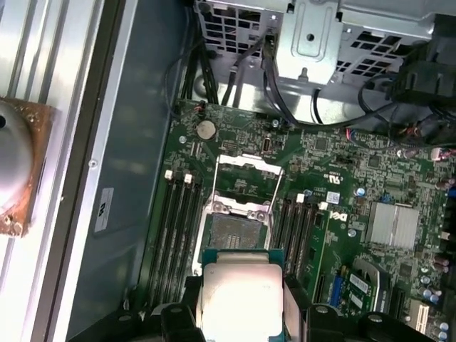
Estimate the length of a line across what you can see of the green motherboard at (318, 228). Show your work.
True size ≈ 30.1 cm
Edges: (154, 199), (438, 250)
Size in the image = sqrt((438 - 154)^2 + (250 - 199)^2) = 289 px
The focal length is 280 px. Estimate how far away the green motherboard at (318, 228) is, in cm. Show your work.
Distance from the camera = focal length * true size / size in the image = 280 * 30.1 / 289 = 29.2 cm
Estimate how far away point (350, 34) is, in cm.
23.8
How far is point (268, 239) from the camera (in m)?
0.295
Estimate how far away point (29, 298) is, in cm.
32.6
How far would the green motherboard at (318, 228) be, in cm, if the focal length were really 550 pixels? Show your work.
Distance from the camera = focal length * true size / size in the image = 550 * 30.1 / 289 = 57.3 cm
